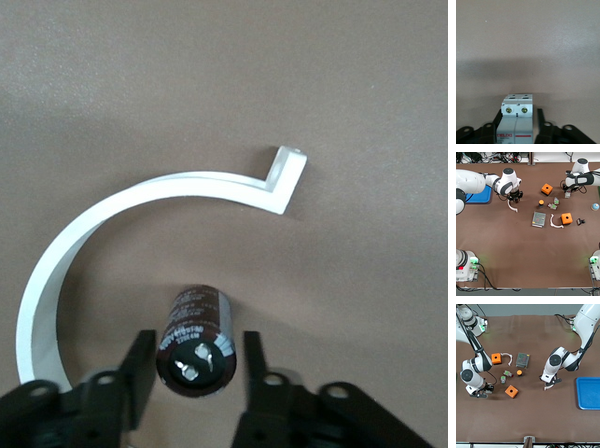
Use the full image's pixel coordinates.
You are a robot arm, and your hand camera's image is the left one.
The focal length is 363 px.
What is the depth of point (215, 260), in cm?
17.0
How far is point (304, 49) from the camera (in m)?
0.15
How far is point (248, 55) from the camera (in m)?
0.15
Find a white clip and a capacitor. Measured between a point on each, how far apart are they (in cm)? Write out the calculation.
White clip: pixel (97, 216), depth ≈ 14.0 cm
Capacitor: pixel (197, 334), depth ≈ 12.9 cm
Gap across the image ≈ 5.8 cm
Depth gap = 14.0 - 12.9 = 1.1 cm
Distance = √(gap across the image² + depth gap²) = √(5.8² + 1.1²) = 5.9 cm
